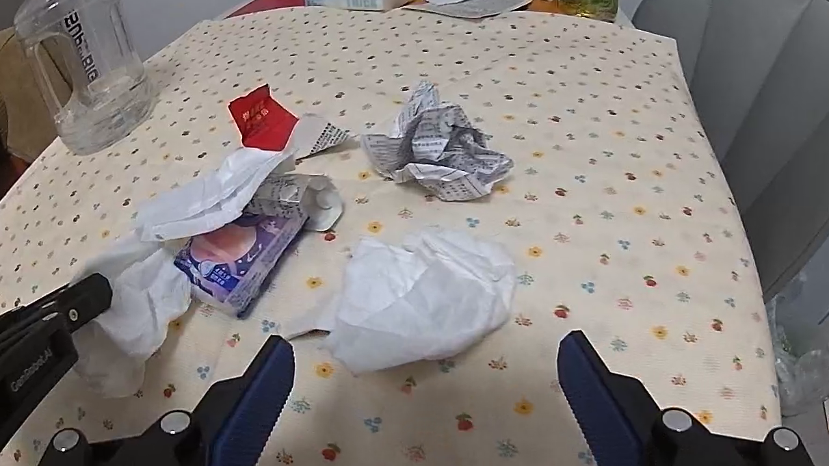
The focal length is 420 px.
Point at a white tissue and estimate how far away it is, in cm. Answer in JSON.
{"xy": [426, 298], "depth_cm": 16.0}
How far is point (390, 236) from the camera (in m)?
0.229
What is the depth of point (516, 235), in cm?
22.9
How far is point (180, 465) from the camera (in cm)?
5.7
